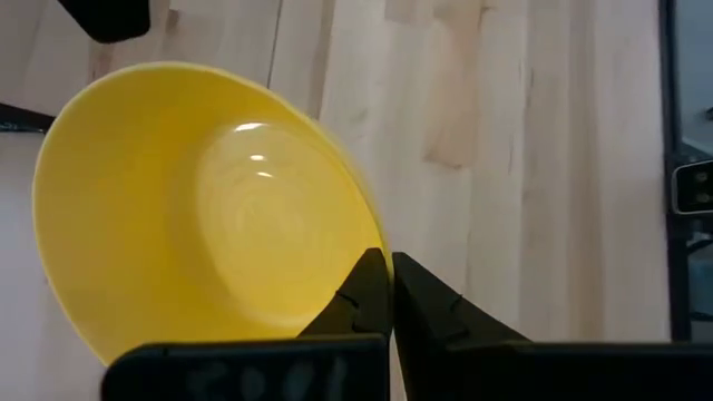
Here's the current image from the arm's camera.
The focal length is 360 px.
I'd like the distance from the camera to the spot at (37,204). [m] 0.110
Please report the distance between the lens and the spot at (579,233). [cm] 31.4
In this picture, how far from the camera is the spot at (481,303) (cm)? 29.2
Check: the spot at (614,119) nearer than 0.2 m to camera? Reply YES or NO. NO
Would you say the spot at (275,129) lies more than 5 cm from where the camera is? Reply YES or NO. YES
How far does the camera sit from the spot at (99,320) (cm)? 12.0
